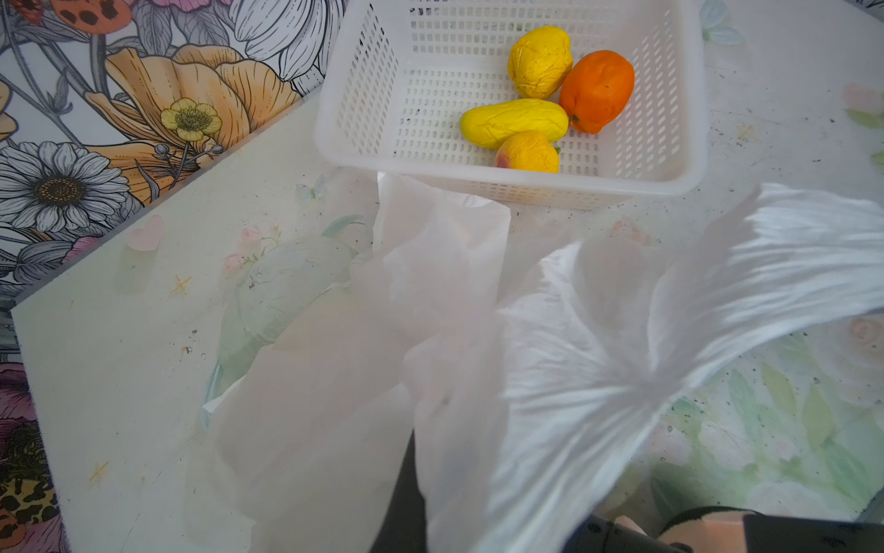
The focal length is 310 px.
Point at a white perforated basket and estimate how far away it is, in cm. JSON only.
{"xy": [421, 54], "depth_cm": 43.7}
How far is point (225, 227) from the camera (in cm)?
40.9
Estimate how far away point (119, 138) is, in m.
0.380
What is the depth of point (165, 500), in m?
0.324
